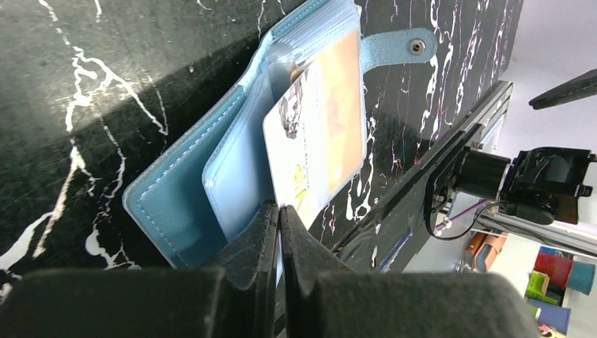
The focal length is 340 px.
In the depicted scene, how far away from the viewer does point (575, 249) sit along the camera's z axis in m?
0.700

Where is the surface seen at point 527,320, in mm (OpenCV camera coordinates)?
(21, 14, 32)

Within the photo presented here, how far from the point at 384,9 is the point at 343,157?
0.112 m

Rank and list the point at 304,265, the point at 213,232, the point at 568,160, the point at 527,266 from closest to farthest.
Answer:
the point at 304,265 → the point at 213,232 → the point at 568,160 → the point at 527,266

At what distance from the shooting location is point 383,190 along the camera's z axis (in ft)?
1.049

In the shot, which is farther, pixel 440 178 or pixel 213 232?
pixel 440 178

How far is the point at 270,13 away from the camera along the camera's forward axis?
0.506 feet

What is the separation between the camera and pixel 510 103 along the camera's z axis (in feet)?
2.265

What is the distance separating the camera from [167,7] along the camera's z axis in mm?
116

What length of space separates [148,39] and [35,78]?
0.037 m

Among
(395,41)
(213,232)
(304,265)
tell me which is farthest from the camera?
(395,41)

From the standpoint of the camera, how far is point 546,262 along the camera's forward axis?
2.754 meters

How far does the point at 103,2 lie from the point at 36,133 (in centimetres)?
4.4

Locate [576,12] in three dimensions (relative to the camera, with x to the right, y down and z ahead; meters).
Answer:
(0.447, -0.253, 0.565)

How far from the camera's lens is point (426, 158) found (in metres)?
0.395

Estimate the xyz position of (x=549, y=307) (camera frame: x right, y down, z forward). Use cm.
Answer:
(175.0, 96.4, 243.0)

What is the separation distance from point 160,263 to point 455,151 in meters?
0.433

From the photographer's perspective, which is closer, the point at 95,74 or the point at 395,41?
the point at 95,74

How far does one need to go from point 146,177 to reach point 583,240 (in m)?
0.867

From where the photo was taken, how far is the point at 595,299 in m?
2.418

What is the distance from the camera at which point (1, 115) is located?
3.49 inches

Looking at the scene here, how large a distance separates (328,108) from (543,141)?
2.278 feet

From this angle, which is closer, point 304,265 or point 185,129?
point 304,265
